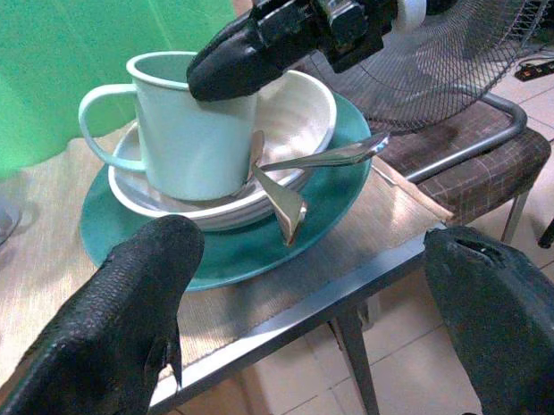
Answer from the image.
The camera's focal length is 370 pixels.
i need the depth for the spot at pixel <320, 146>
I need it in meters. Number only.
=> 0.208
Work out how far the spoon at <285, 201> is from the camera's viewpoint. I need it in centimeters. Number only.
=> 15.1
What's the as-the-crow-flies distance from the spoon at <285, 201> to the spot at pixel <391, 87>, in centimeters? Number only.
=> 51.7
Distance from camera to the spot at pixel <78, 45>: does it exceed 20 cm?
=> Yep
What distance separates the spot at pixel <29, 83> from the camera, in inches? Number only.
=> 13.9
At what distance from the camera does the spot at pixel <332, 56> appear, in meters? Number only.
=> 0.151
